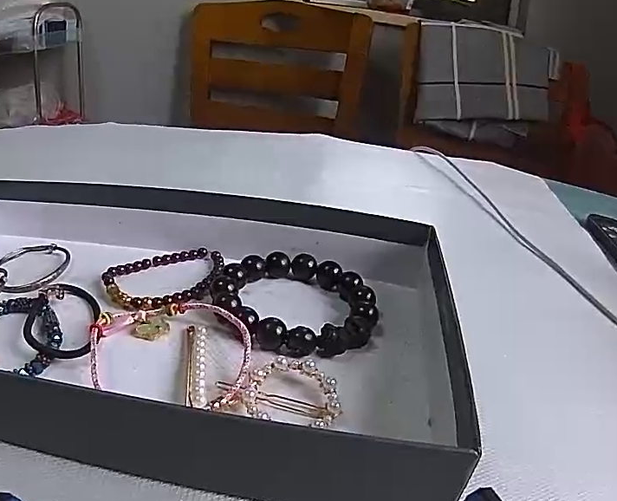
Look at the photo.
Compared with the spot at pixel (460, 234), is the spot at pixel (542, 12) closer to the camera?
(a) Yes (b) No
b
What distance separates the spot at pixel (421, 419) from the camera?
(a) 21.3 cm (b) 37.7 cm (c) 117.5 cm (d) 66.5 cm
a
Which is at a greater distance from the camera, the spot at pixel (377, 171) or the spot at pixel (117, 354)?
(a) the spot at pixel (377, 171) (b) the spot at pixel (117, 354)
a
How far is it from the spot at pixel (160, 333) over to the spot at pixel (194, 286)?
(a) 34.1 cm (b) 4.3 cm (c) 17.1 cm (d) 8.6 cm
b
